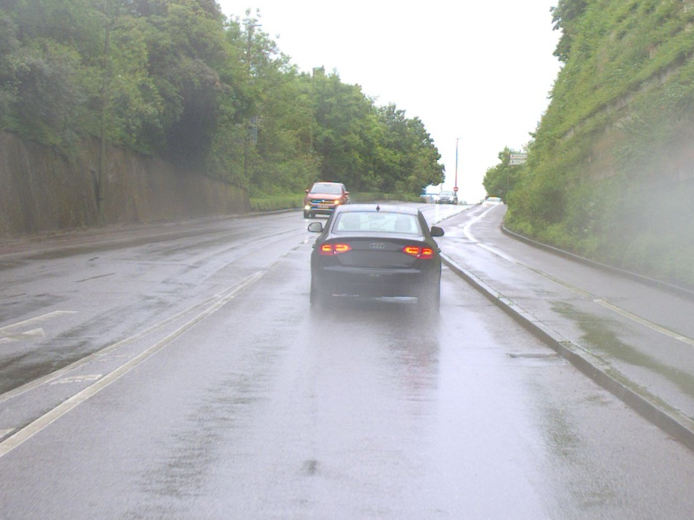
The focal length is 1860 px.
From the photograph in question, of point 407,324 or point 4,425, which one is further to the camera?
point 407,324

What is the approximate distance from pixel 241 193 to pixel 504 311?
49.1 metres

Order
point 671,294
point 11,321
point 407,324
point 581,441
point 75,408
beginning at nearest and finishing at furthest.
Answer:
point 581,441 < point 75,408 < point 11,321 < point 407,324 < point 671,294

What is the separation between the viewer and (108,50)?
52.4 metres

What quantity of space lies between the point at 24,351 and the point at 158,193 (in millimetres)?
39683

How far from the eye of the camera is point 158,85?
57427 millimetres

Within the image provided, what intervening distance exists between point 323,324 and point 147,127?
35.8 metres

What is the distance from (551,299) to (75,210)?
75.4 ft

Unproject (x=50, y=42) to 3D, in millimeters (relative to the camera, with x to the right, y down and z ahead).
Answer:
(-7731, -5640, 48452)

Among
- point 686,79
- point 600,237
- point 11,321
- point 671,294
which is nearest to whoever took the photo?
point 11,321

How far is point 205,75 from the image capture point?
6020 centimetres

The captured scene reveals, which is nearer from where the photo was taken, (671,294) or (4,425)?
(4,425)

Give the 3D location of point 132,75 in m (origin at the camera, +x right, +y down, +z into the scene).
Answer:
(-6.00, -5.15, 52.16)

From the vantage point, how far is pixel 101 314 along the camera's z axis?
874 inches

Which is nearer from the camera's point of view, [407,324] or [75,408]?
[75,408]

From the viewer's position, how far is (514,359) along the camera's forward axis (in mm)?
17588

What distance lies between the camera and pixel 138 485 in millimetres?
9905

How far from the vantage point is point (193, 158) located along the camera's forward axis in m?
64.4

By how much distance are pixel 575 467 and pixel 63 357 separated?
743cm

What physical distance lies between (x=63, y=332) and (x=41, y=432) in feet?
25.5

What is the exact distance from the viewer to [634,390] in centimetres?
1470

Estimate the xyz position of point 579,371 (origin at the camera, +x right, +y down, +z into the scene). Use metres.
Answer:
(2.11, 1.00, 16.84)

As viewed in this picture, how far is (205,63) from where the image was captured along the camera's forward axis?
5695 centimetres
